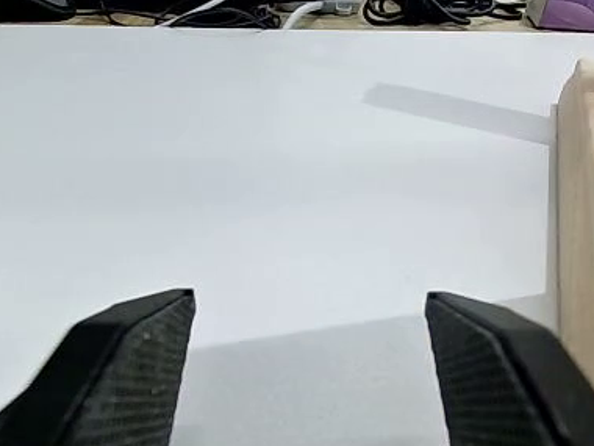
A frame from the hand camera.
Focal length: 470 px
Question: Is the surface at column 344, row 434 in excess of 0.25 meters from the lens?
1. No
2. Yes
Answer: 1

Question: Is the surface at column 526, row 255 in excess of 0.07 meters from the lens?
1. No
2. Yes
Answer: 2

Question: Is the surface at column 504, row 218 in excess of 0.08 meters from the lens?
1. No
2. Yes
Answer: 2

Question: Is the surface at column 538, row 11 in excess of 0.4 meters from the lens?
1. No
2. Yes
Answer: 2

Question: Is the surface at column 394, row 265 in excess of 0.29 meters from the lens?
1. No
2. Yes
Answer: 1

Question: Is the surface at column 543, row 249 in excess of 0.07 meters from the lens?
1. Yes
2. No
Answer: 1

